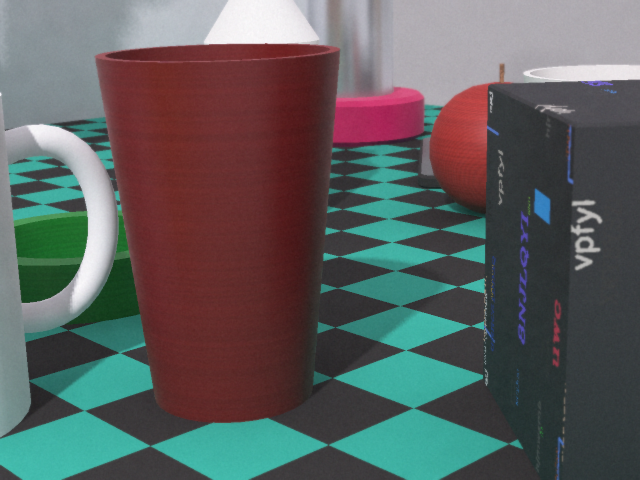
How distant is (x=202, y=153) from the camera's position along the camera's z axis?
0.289 metres

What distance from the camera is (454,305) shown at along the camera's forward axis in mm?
424

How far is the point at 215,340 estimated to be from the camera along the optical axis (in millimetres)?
309

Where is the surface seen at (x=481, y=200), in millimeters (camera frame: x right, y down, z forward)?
(85, -21, 553)

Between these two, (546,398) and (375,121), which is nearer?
(546,398)

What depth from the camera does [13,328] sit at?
0.317 metres

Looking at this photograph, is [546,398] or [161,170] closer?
[546,398]

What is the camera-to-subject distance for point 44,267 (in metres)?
0.406

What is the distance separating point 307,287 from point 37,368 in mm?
110

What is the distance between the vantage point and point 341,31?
81.0 centimetres

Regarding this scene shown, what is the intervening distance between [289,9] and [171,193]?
27.8 centimetres

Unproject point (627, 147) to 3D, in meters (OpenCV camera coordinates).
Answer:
(0.069, -0.021, 0.237)

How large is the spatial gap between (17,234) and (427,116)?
558 mm

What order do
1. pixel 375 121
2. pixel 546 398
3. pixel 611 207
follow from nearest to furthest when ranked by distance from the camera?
pixel 611 207 < pixel 546 398 < pixel 375 121

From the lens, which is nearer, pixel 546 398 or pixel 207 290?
pixel 546 398

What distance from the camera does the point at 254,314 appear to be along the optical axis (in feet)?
1.009

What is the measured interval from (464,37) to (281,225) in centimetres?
357.1

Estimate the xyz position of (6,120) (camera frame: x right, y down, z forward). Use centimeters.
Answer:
(-28.1, -10.7, 94.8)

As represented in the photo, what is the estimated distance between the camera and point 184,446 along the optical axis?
303 millimetres

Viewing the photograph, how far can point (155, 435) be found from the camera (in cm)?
31.0

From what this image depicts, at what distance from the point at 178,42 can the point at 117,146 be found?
779 millimetres

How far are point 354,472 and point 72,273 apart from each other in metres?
0.168

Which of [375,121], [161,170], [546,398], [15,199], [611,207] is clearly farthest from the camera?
[375,121]
